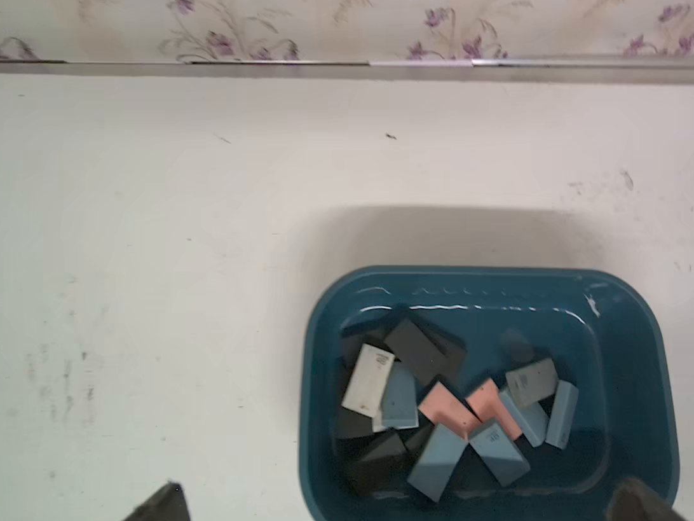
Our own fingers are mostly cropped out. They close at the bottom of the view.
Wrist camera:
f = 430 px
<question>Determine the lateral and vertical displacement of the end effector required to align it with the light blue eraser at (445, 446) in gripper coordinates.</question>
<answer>Right 31 millimetres, down 162 millimetres</answer>
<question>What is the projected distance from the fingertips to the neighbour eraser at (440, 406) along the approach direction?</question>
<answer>About 182 millimetres</answer>
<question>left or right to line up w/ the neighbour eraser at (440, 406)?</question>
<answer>Right</answer>
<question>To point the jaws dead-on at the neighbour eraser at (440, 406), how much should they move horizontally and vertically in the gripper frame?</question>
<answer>Right 29 millimetres, down 150 millimetres</answer>
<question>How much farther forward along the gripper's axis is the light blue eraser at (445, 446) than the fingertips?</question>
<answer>About 157 millimetres</answer>
